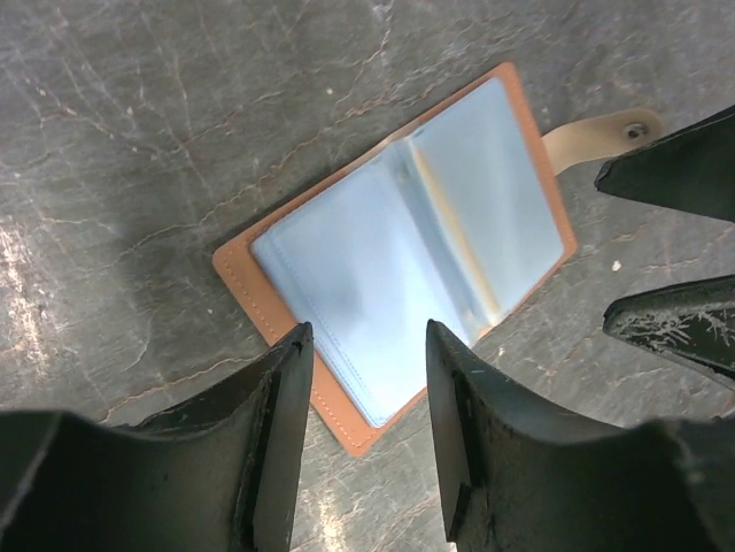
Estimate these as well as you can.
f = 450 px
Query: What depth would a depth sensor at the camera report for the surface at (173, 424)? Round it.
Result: Approx. 7 centimetres
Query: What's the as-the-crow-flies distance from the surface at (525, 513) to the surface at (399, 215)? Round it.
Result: Approx. 13 centimetres
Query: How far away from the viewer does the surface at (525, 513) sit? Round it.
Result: Approx. 6 centimetres
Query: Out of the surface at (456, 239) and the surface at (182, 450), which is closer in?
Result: The surface at (182, 450)
